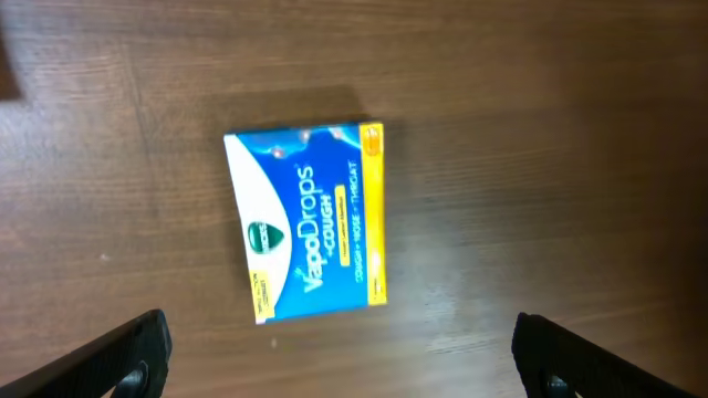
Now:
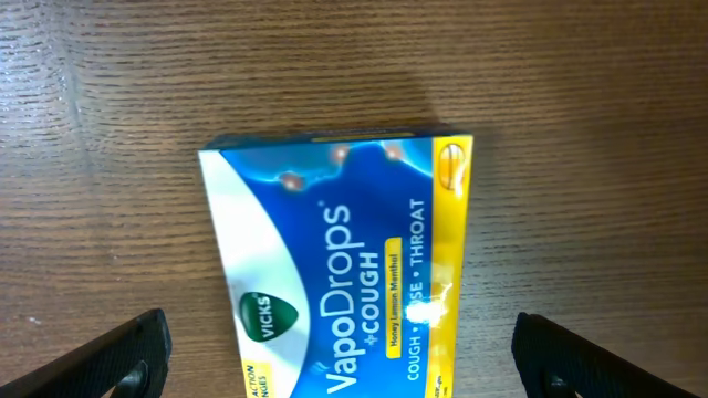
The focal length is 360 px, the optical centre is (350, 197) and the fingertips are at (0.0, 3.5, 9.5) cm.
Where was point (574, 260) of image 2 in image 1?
[466, 207]
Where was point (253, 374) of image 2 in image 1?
[257, 279]
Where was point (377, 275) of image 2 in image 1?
[332, 210]
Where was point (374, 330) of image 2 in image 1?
[332, 246]
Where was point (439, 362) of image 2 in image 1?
[375, 268]
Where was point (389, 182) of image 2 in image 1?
[336, 152]
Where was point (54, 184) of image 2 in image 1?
[122, 161]
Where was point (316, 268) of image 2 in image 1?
[294, 206]
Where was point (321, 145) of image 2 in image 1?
[295, 130]
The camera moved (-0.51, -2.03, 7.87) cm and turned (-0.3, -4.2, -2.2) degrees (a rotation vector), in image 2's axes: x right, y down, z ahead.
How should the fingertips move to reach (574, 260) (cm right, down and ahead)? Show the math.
Match in image 1: (466, 207)
Lens distortion: small
With the camera's turn undone = (466, 207) rotated by (0.3, 4.2, 2.2) degrees = (495, 210)
Disparity in x = 495 − 574 = -79 px
Pixels from centre = 495 − 350 = 145 px
Depth = (focal length × move right − pixels from centre × move ahead) ÷ disparity = (360 × (-0.51) − 145 × 7.87) ÷ (-79) = (-183.6 − 1141.15) ÷ (-79) = -1324.75 ÷ (-79) = 16.8 cm
Right of the camera = (x − centre x) × depth ÷ focal length = (574 − 350) × 16.8 ÷ 360 = 10.5 cm
Down from the camera = (y − centre y) × depth ÷ focal length = (260 − 197) × 16.8 ÷ 360 = 2.9 cm
Offset = (right, down, depth) − fingertips = (10.5, 2.9, 16.8) − (0.0, 3.5, 9.5) = (10.5, -0.6, 7.3) cm
Is that point where the fingertips would close? no
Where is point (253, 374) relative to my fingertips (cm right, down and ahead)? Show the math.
Match in image 1: (257, 279)
Lens distortion: small
With the camera's turn undone = (257, 279) rotated by (0.3, 4.2, 2.2) degrees = (282, 273)
Disparity in y = 273 − 374 = -101 px
Pixels from centre = 273 − 197 = 76 px
Depth = (focal length × move down − pixels from centre × move ahead) ÷ disparity = (360 × (-2.03) − 76 × 7.87) ÷ (-101) = (-730.8 − 598.12) ÷ (-101) = -1328.92 ÷ (-101) = 13.2 cm
Right of the camera = (x − centre x) × depth ÷ focal length = (253 − 350) × 13.2 ÷ 360 = -3.6 cm
Down from the camera = (y − centre y) × depth ÷ focal length = (374 − 197) × 13.2 ÷ 360 = 6.5 cm
Offset = (right, down, depth) − fingertips = (-3.6, 6.5, 13.2) − (0.0, 3.5, 9.5) = (-3.6, 3.0, 3.7) cm
Is that point where the fingertips would close? no
